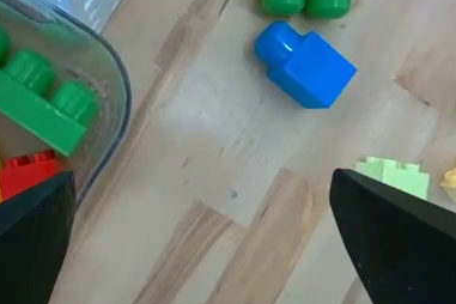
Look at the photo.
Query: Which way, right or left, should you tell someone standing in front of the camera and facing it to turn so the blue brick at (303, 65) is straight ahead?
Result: Left.
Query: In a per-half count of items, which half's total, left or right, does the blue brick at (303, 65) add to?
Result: Right.
